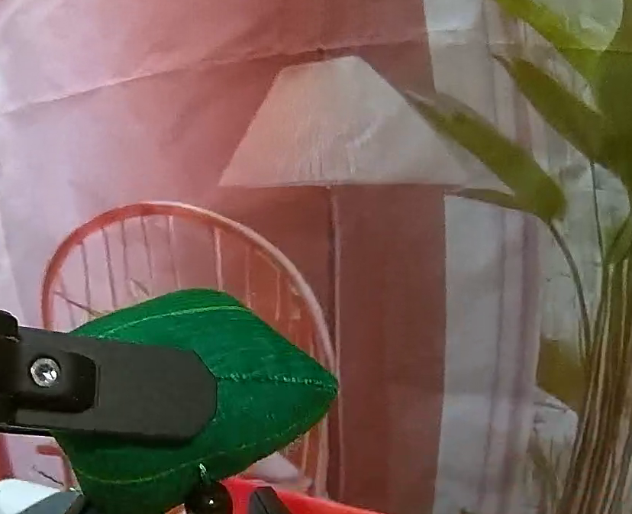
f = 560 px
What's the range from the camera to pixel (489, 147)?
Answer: 49.5 centimeters
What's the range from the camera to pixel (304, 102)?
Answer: 54.1 centimeters
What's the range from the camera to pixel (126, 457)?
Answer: 11.5 centimeters
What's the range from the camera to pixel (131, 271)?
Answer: 64.2 centimeters
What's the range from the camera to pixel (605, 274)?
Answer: 47.6 centimeters
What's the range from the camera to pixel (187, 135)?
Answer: 58.7 centimeters
